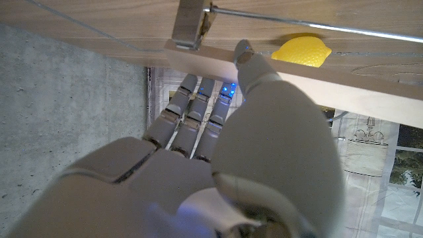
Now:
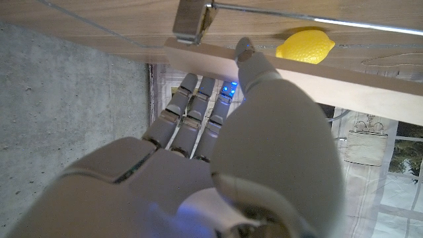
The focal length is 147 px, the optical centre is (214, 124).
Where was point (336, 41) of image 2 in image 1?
[333, 49]
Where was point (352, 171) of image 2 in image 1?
[352, 181]
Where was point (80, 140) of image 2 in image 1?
[73, 143]
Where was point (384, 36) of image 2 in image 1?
[382, 44]
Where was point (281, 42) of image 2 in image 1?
[277, 48]
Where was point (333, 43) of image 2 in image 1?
[329, 51]
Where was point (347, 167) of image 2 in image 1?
[347, 177]
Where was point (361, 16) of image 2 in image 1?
[358, 23]
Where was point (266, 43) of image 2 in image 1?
[261, 49]
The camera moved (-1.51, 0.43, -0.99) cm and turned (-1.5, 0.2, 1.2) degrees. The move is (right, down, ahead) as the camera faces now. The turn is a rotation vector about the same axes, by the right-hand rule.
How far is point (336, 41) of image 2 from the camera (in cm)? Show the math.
Same point in image 1: (333, 49)
Lens distortion: small, but non-square pixels can throw off triangulation
Estimated depth ≈ 29.3 cm
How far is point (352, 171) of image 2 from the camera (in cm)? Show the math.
Same point in image 1: (352, 181)
Lens distortion: small
Corrected for the turn = (352, 181) rotated by (1.5, -0.2, -1.2) degrees = (351, 174)
Shift in y = 174 - 171 = 3 px, too small to triangulate
Estimated depth ≈ 55.6 cm
